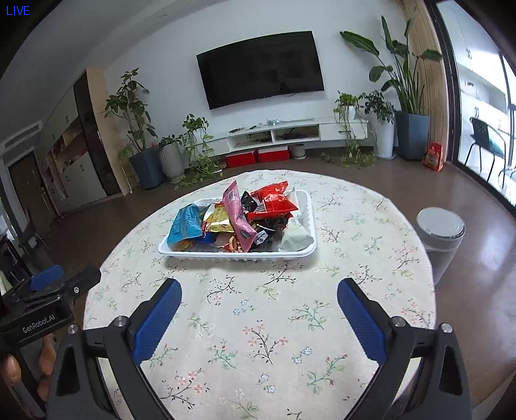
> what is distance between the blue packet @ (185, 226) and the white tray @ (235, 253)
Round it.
I'd say 0.11m.
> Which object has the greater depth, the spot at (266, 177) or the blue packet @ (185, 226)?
I'd go with the spot at (266, 177).
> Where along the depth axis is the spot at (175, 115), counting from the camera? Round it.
It's 2.26m away.
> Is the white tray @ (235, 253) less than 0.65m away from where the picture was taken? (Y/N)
Y
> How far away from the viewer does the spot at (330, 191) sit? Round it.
I'd say 0.45m.
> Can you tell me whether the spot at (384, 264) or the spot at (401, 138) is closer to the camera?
The spot at (384, 264) is closest.
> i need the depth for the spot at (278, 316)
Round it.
It's about 0.22m away.
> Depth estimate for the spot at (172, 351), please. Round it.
It's roughly 0.19m from the lens.
